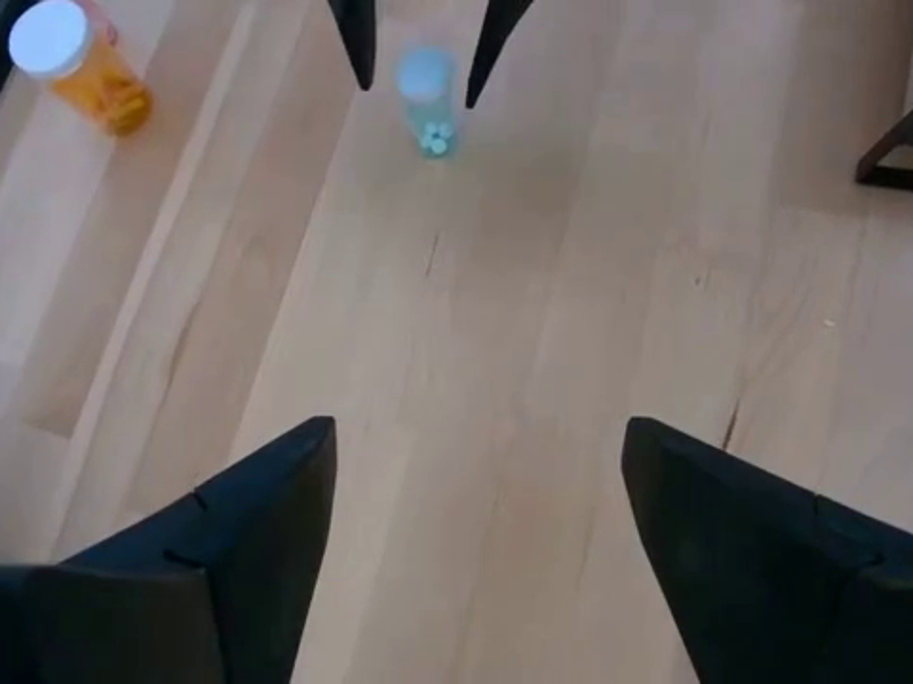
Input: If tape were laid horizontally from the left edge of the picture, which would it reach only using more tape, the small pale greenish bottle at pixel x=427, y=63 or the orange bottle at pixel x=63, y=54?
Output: The small pale greenish bottle.
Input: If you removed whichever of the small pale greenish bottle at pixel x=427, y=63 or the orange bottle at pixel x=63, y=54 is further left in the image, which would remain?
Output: The small pale greenish bottle.
